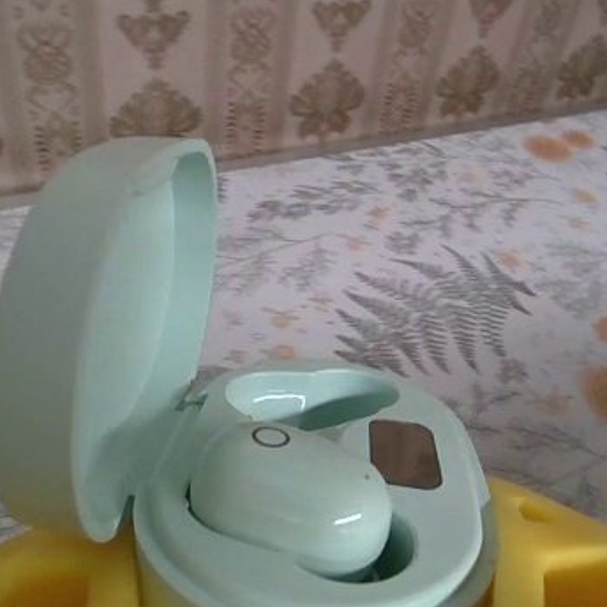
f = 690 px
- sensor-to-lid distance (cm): 5.9
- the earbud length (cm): 2.0
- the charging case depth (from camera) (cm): 8.0
